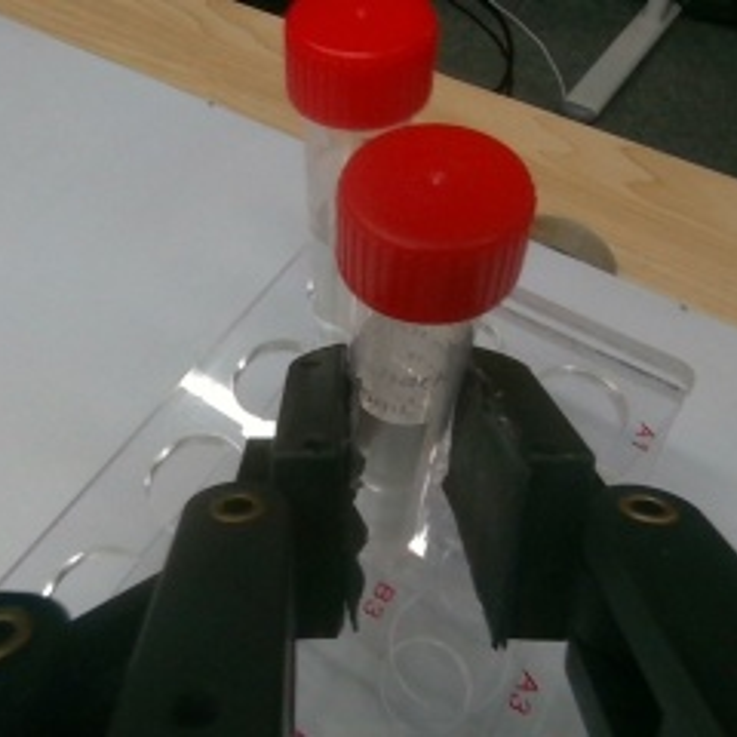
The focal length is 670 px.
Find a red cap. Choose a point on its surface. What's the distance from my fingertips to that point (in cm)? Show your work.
Where the fingertips would meet: pixel (389, 406), depth ~ 11.2 cm
Red cap: pixel (357, 41), depth ~ 8.5 cm
Forward = object depth - fingertip depth = 8.5 - 11.2 = -2.7 cm
Right of the fingertips ~ -0.6 cm
Down from the fingertips ~ -4.8 cm
Straight-line distance = sqrt(forward**2 + right**2 + down**2) = sqrt((-2.7)**2 + (-0.6)**2 + (-4.8)**2) = 5.5 cm
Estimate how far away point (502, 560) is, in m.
0.08
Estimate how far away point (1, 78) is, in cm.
29.6
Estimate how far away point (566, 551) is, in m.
0.07
